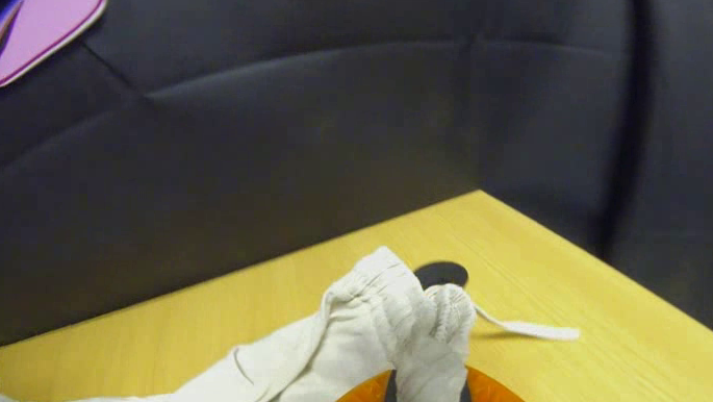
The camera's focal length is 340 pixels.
depth at the black cloth wall located at x=378, y=125	36.9 cm
closer to viewer the spot at x=206, y=18 vs the spot at x=210, y=338	the spot at x=206, y=18
camera range to the spot at x=639, y=55	36.1 cm
line length the black cloth wall located at x=378, y=125 to the spot at x=639, y=55	48.2 cm
camera depth of the spot at x=594, y=100	41.6 cm
distance camera to the spot at x=160, y=232	36.5 cm
farther of the spot at x=302, y=38 and the spot at x=588, y=361	the spot at x=302, y=38
dist the spot at x=594, y=100 to the spot at x=210, y=338	66.3 cm
